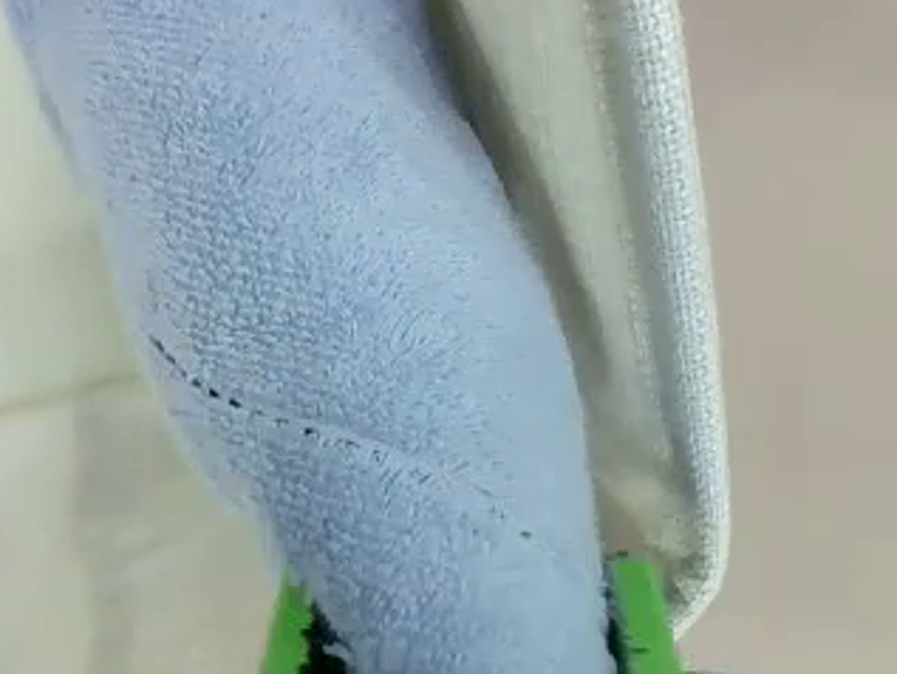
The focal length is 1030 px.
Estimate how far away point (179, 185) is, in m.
0.132
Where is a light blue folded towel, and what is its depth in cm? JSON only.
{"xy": [304, 366], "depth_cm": 12.5}
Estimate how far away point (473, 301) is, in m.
0.130
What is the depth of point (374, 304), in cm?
12.6
